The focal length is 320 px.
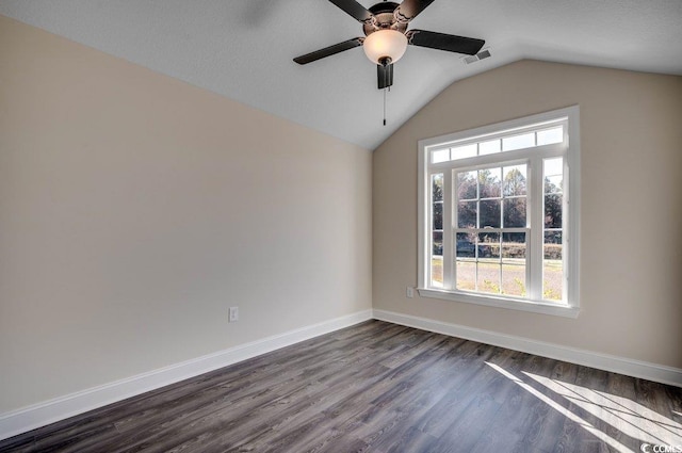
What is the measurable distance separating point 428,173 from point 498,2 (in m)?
1.93

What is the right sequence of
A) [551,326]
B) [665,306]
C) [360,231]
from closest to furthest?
[665,306], [551,326], [360,231]

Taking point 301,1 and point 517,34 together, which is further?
point 517,34

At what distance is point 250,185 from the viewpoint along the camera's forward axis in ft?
9.98

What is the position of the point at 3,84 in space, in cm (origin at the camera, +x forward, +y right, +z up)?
(183, -192, 81)

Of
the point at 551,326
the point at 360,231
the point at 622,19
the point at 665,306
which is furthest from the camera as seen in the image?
the point at 360,231

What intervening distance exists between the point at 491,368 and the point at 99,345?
3.02m

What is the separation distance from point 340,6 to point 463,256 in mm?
2913

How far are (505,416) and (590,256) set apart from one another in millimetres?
1689

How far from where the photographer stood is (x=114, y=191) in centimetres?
223

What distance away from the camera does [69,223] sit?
205cm

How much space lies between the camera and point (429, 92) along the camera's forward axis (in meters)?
3.71

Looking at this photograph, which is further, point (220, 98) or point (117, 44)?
point (220, 98)

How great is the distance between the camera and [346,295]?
4.09m

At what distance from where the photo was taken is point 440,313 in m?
3.79

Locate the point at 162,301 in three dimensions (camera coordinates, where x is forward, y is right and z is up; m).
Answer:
(2.45, -1.36, -0.57)

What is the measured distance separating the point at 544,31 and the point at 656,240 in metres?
1.88

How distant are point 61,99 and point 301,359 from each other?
2.64 m

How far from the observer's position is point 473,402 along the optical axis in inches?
87.7

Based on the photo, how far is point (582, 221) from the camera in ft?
9.42

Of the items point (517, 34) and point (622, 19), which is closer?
point (622, 19)

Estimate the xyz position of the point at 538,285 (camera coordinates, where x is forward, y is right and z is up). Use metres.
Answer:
(3.17, 1.95, -0.58)

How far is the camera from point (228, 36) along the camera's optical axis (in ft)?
7.69
